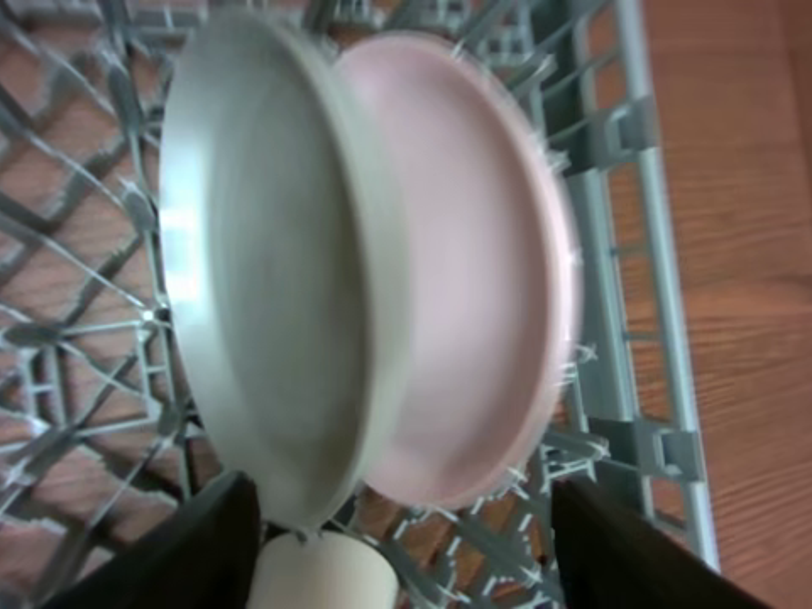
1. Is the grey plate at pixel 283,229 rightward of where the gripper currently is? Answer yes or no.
no
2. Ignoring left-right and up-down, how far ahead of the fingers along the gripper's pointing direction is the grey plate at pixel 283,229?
5 in
